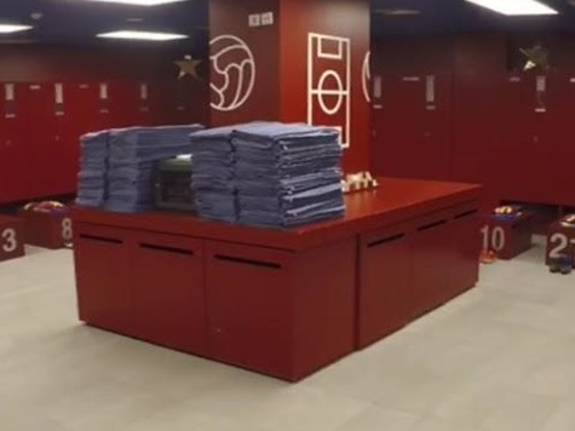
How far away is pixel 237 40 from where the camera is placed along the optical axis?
6227 millimetres

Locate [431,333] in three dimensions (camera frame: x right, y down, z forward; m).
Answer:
(1.10, 0.90, 6.07)

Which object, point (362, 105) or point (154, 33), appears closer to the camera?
point (362, 105)

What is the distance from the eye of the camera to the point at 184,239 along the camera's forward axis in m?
5.49

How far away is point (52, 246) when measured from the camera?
9848 mm

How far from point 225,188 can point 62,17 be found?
3892 millimetres

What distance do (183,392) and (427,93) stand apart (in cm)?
643

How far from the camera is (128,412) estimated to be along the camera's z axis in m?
4.68

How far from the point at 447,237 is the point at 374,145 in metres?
4.03

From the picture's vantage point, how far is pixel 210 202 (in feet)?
17.7

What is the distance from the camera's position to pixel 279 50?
5971mm

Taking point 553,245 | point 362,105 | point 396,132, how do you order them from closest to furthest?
1. point 362,105
2. point 553,245
3. point 396,132

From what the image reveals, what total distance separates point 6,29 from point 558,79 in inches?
252

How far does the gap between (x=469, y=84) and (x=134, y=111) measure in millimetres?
5104

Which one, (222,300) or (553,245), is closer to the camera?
(222,300)

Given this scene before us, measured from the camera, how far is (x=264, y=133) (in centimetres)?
512

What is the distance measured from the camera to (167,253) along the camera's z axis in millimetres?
5619

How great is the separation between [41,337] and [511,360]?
349 centimetres

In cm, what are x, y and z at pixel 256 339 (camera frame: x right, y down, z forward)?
(-20, 81, 520)

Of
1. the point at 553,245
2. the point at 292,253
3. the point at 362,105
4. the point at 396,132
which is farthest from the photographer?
the point at 396,132

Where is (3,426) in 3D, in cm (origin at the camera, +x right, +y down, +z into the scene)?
(-160, 119, 455)

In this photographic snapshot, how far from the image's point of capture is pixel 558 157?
31.7 feet
